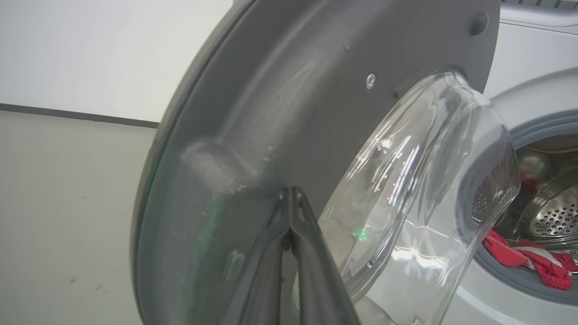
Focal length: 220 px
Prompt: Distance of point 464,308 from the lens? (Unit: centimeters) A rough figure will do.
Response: around 46 centimetres

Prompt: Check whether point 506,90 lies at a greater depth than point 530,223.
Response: no

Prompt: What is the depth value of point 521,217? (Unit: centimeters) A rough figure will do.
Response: around 42 centimetres

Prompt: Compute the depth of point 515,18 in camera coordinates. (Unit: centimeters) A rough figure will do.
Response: around 30 centimetres

